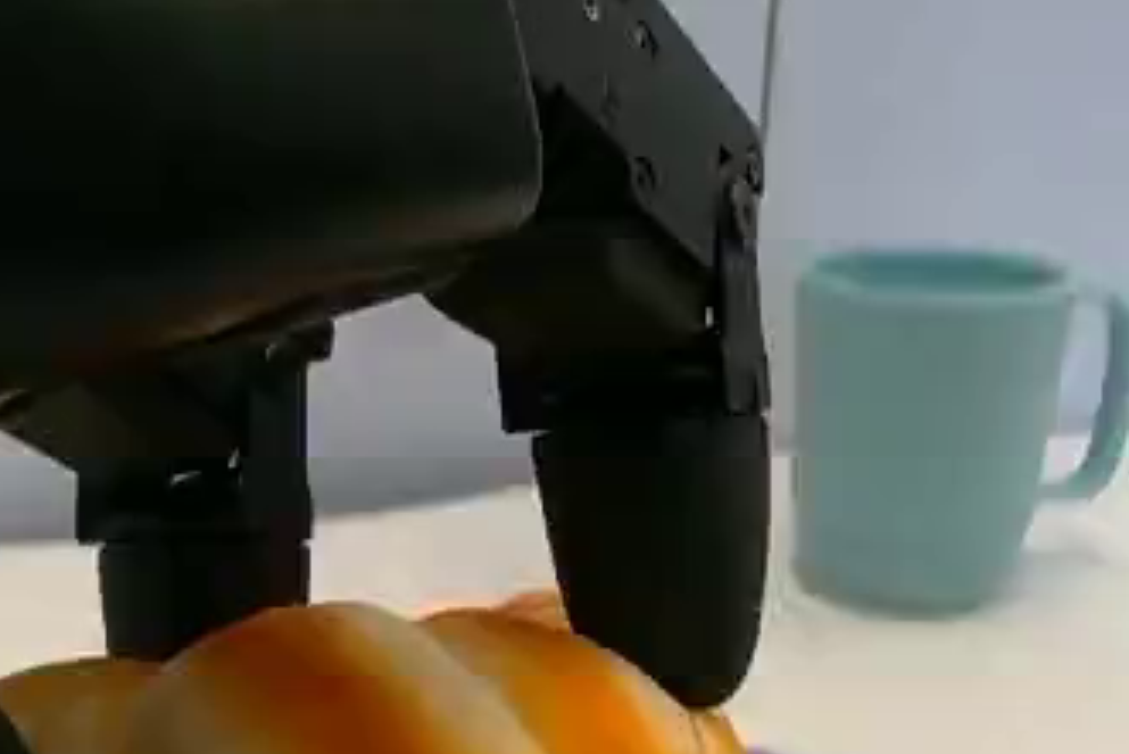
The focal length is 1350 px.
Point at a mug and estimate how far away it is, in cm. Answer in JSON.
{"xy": [932, 346], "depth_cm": 35.1}
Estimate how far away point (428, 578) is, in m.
0.413
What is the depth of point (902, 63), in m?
0.464
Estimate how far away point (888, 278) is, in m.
0.385
